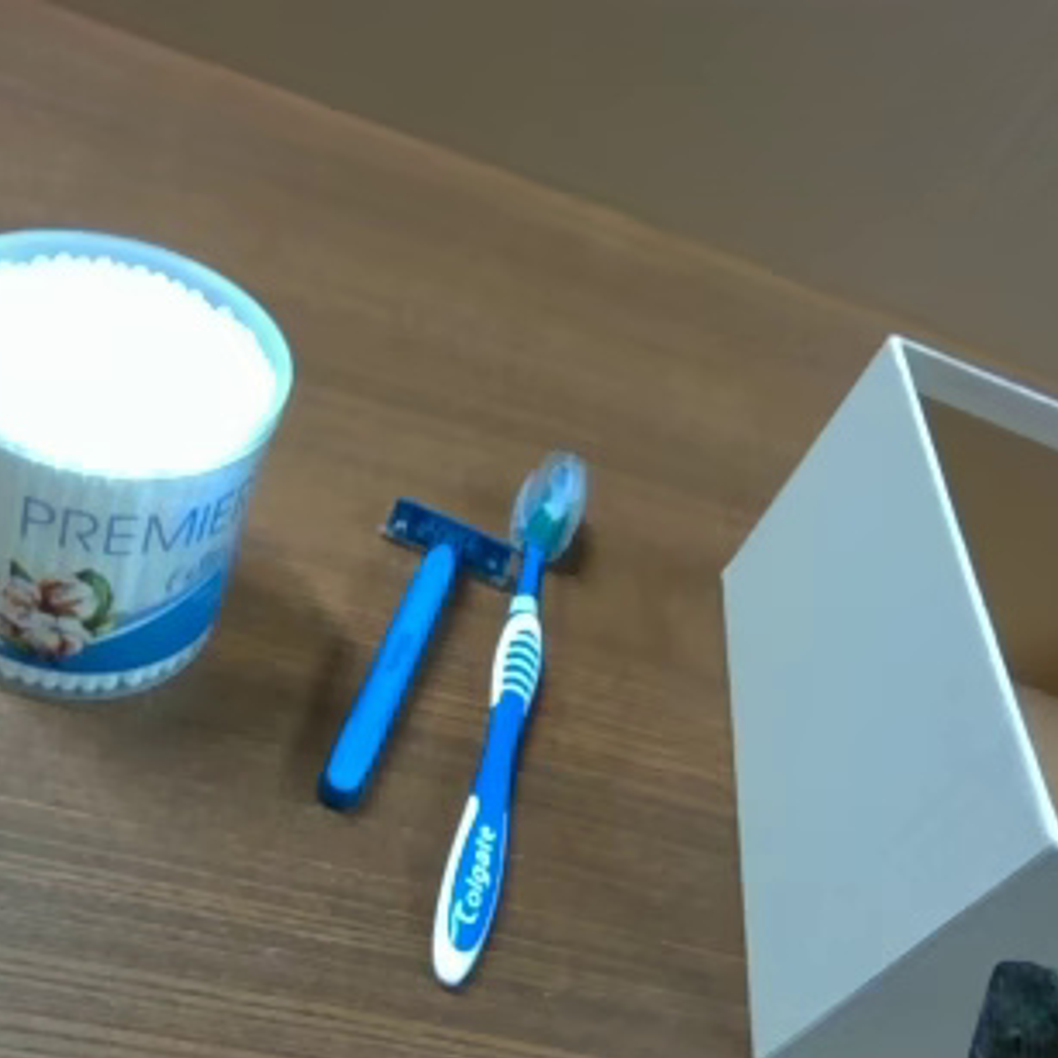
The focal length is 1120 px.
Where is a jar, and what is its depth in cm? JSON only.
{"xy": [101, 466], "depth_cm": 22.2}
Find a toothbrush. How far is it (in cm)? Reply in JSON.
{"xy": [494, 777], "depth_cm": 28.8}
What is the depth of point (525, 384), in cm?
44.4
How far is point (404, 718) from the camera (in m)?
0.306
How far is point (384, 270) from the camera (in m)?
0.470
